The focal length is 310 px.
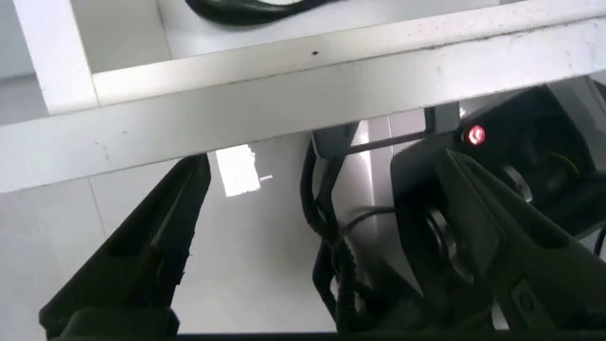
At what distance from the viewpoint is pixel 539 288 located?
0.074 metres

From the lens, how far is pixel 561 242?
0.080 meters

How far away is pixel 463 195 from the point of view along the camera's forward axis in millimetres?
108

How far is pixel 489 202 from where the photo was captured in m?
0.096

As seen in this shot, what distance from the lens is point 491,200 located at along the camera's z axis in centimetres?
9.6

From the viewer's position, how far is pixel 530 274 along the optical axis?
3.01 inches

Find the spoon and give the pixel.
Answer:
(237, 9)

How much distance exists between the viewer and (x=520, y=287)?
3.15 inches

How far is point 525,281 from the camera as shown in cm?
7.8
